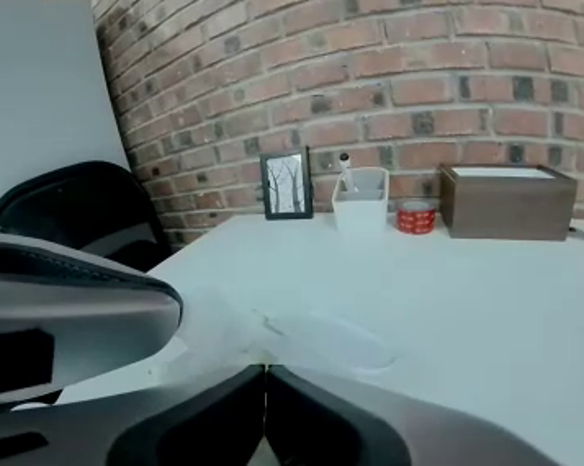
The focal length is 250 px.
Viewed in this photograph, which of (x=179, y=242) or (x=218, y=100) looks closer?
(x=218, y=100)

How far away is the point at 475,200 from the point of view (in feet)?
1.045

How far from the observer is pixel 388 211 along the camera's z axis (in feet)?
1.598

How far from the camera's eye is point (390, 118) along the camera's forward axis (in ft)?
1.396

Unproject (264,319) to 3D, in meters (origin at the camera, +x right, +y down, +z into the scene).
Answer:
(-0.030, 0.097, 0.264)

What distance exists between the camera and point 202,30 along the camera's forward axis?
46.2cm

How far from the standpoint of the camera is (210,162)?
61.0 cm

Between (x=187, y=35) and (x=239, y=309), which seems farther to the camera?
(x=187, y=35)

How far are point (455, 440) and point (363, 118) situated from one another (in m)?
0.480

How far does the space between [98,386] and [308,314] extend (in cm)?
24.3

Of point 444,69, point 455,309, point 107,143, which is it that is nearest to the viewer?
point 455,309

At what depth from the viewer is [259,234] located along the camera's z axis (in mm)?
493

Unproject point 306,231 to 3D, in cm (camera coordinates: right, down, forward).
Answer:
(2.8, -0.3, 47.1)

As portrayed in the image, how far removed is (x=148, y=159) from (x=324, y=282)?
2.231ft

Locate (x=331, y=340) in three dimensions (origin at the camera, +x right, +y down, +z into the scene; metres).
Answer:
(0.039, 0.103, 0.223)

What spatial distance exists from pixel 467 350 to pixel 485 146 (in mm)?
378

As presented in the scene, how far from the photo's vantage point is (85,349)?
0.189 ft

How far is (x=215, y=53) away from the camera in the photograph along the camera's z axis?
1.572ft

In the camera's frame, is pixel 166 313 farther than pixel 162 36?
No

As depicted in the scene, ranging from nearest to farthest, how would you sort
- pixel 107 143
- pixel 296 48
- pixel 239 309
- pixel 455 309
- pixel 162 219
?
1. pixel 455 309
2. pixel 239 309
3. pixel 296 48
4. pixel 107 143
5. pixel 162 219

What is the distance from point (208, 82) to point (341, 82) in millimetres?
306

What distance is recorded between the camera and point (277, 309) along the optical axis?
27.7 centimetres

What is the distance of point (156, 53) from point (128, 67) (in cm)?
12.9
